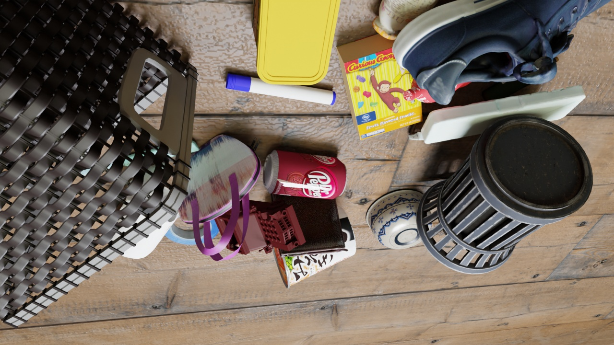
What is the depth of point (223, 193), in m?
0.542
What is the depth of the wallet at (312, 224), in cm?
66.9
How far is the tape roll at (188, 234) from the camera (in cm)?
70.9
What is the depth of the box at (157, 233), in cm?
62.6
